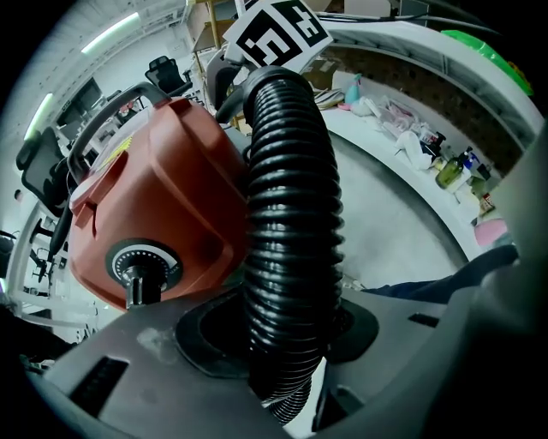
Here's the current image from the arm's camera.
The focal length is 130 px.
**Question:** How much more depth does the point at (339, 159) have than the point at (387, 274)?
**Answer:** Around 24.6 centimetres

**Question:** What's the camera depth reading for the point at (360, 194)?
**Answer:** Around 51.0 centimetres

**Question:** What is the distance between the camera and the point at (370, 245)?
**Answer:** Around 41.6 centimetres

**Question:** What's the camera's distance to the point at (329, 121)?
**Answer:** Around 50.1 centimetres

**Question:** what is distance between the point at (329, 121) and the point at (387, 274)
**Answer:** Around 68.8 centimetres

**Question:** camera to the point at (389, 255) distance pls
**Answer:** Around 38.8 centimetres

